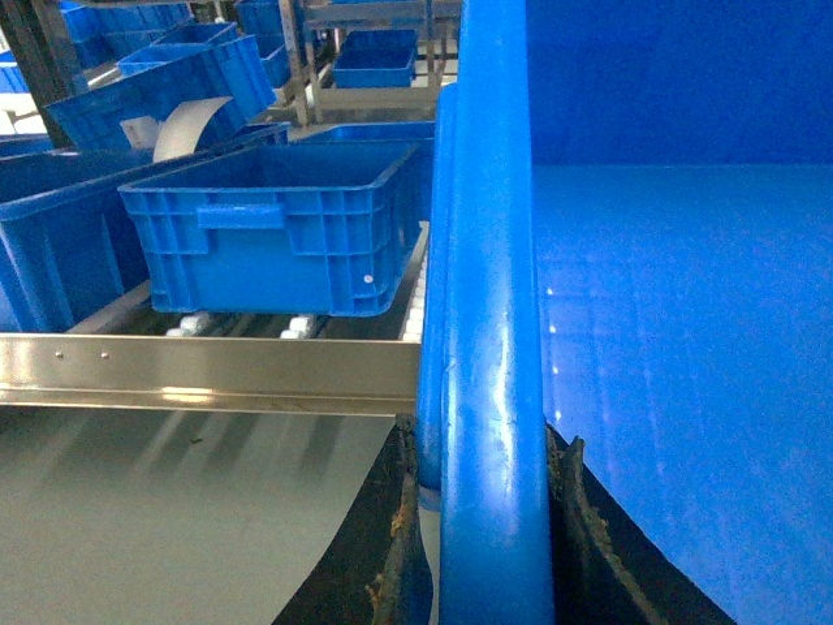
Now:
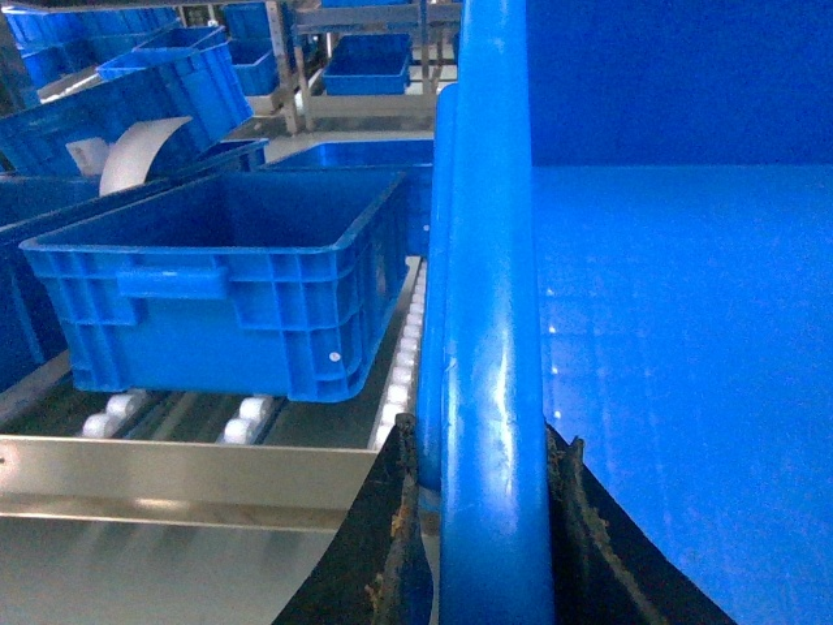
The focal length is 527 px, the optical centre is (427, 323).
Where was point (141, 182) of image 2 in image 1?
[191, 152]
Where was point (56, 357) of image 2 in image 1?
[135, 288]
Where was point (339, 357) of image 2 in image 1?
[371, 279]
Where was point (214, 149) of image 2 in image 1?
[244, 130]
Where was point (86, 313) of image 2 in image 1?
[168, 244]
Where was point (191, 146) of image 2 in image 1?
[228, 125]
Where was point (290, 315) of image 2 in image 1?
[334, 243]
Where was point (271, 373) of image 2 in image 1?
[316, 293]
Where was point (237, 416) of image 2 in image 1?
[288, 329]
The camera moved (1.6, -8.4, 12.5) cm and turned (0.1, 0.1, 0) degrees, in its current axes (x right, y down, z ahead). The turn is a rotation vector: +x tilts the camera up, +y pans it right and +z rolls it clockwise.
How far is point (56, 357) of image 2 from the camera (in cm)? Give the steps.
In image 1: (135, 288)
Lens distortion: small
With the camera's turn undone = (135, 288) rotated by (-0.1, -0.1, 0) degrees = (134, 289)
Disparity in x = 134 - 56 = 78 px
Pixels from centre = 134 - 427 = -293 px
Depth = (focal length · move right - pixels from centre · move ahead) / disparity = (527 · 1.6 - (-293) · 12.5) / 78 = (843.2 - (-3662.5)) / 78 = 4505.7 / 78 = 57.8 cm
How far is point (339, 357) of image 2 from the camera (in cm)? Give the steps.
In image 1: (371, 279)
Lens distortion: small
With the camera's turn undone = (371, 279) rotated by (-0.1, -0.1, 0) degrees = (370, 280)
Disparity in y = 280 - 357 = -77 px
Pixels from centre = 280 - 323 = -43 px
Depth = (focal length · move down - pixels from centre · move ahead) / disparity = (527 · (-8.4) - (-43) · 12.5) / (-77) = (-4426.8 - (-537.5)) / (-77) = -3889.3 / (-77) = 50.5 cm
